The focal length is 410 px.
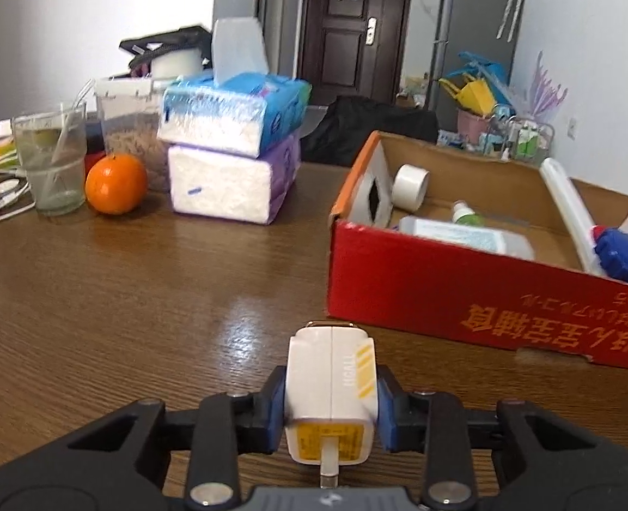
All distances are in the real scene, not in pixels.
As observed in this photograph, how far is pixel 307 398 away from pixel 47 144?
14.53 inches

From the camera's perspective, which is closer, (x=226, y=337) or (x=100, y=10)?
(x=226, y=337)

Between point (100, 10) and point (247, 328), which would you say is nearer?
point (247, 328)

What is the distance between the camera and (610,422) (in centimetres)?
18.6

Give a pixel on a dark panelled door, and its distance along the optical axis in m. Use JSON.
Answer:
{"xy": [354, 29], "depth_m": 3.985}

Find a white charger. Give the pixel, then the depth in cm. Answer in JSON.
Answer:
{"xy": [330, 391], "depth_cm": 12.6}

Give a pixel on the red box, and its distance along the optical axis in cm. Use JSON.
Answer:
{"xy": [498, 301], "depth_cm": 22.3}

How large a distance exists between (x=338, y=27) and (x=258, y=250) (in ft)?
14.626

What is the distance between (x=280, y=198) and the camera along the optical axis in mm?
386

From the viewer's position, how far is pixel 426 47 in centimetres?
391.7

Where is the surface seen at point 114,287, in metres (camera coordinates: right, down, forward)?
(-0.147, 0.022, 0.273)

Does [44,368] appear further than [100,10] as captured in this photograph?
No

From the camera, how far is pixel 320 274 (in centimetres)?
30.6

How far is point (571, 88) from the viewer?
1.489 metres

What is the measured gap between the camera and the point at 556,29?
164.1 centimetres

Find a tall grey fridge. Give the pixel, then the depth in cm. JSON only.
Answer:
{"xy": [479, 15], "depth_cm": 229.4}

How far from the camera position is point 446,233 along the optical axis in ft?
0.766

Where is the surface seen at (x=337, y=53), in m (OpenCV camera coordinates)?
(0.245, -2.249, 4.150)

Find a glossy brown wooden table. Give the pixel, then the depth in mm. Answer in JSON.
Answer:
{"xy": [79, 304], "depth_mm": 253}

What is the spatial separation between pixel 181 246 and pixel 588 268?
337 millimetres

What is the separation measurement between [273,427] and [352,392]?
0.036m

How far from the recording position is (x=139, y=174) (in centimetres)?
36.3
